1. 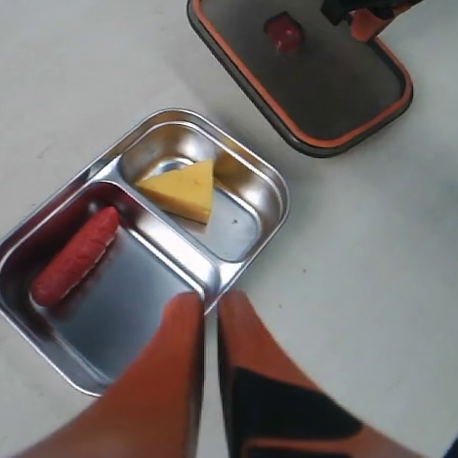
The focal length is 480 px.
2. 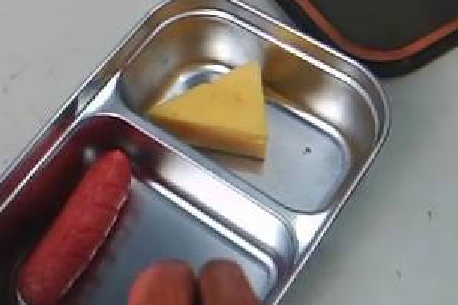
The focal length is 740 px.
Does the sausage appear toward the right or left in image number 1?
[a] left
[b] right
a
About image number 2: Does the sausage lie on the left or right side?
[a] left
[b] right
a
